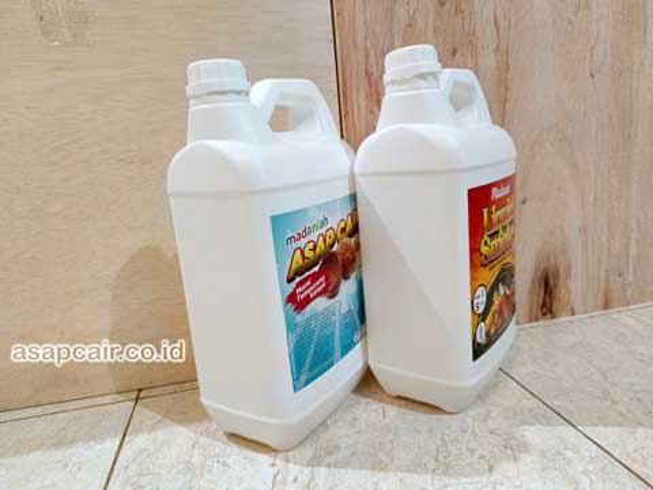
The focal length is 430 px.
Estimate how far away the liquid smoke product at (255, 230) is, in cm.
40.6
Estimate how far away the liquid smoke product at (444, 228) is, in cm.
43.5
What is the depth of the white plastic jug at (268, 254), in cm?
40.6
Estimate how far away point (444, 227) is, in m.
0.37
